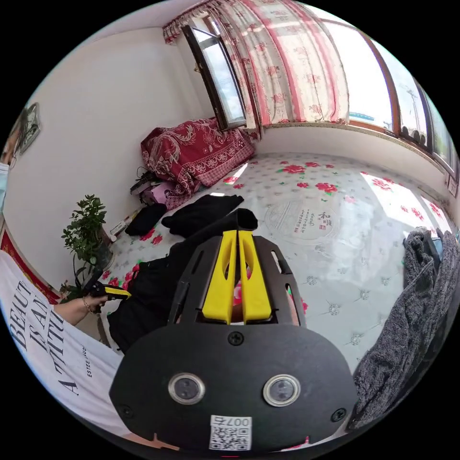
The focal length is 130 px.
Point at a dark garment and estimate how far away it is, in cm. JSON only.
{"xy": [189, 219], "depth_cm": 59.4}
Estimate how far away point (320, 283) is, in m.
0.338
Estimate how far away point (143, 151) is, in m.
0.903
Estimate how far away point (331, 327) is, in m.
0.242
